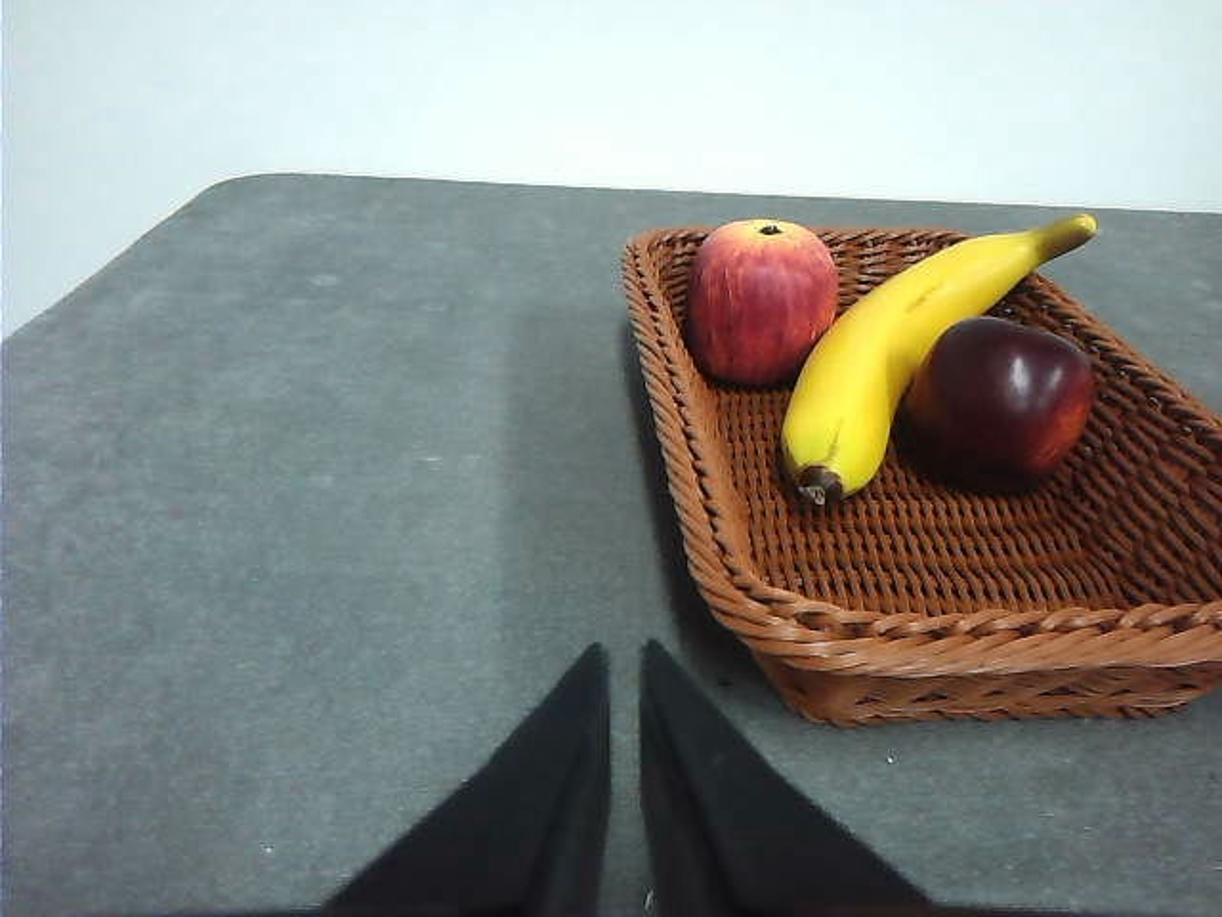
To be in the horizontal centre of the wrist-camera image, the wicker basket at (898, 640) would need to be nudged to the left.
In the photo, the red apple appears, relative to the dark maroon fruit at (997, 396), more to the left.
Toward the dark maroon fruit at (997, 396), the wicker basket at (898, 640) must move in the image in this vertical direction: up.
For the red apple versus the wicker basket at (898, 640) in the camera frame, the vertical direction is up.
the way the banana has to move sideways to be horizontally centred in the shot: left.
The answer for where the banana is vertically in the image relative to the wicker basket at (898, 640) is up.
